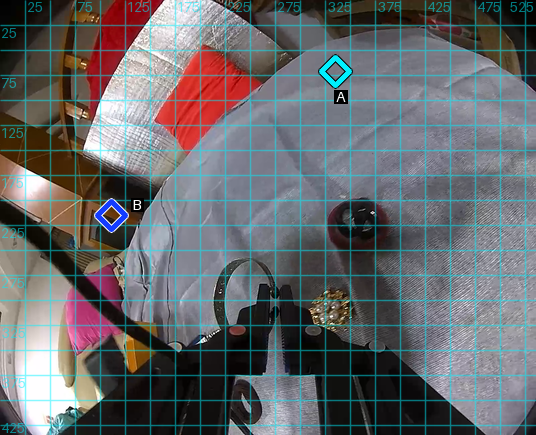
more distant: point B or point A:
point B
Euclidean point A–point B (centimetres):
113
